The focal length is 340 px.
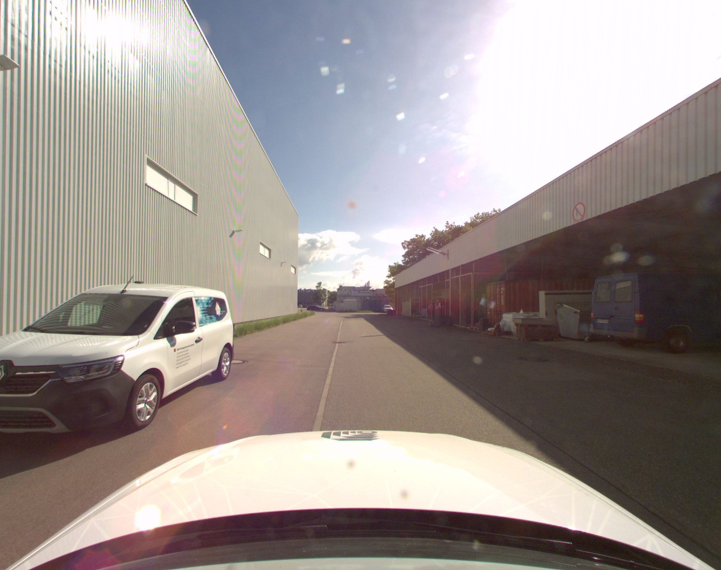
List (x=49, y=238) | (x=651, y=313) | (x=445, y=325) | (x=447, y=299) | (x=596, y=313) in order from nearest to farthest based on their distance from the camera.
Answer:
1. (x=49, y=238)
2. (x=651, y=313)
3. (x=596, y=313)
4. (x=445, y=325)
5. (x=447, y=299)

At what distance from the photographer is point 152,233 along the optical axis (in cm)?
1235

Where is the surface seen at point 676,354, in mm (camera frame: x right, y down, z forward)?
(8480, 1878, 9576)

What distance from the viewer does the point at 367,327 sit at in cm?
2348

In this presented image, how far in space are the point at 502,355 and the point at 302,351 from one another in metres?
6.10

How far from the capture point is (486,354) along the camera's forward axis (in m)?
9.93

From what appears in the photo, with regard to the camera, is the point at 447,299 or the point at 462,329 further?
the point at 447,299

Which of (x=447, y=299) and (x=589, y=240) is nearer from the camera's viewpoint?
(x=589, y=240)

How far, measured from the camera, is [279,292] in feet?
118

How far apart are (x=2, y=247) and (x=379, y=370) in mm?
8415

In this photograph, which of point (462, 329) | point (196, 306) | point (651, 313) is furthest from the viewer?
point (462, 329)

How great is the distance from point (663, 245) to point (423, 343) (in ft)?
54.0

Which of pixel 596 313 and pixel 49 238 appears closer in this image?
pixel 49 238

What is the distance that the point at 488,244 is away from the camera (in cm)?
1740

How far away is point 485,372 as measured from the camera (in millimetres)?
7337

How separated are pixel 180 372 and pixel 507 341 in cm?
1189

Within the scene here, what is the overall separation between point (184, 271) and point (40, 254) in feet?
23.3

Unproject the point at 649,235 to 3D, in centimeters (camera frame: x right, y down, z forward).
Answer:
(1452, -241, 1817)

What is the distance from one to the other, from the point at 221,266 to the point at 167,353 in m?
16.1

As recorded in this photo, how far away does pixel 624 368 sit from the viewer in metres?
7.69

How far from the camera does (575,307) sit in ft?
43.3

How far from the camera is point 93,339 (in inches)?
144

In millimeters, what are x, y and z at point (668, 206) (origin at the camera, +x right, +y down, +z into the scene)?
(10884, -2736, 12863)
